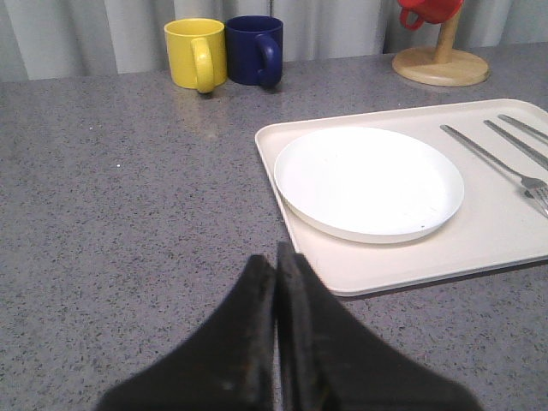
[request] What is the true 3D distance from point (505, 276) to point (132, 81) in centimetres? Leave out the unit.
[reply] 56.5
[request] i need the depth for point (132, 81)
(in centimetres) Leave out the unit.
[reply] 65.4
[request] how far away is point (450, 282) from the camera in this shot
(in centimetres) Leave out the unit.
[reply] 33.1
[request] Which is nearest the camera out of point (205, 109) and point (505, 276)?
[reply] point (505, 276)
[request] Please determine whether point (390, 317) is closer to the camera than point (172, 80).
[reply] Yes.
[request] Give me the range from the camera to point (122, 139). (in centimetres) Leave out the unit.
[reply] 51.2
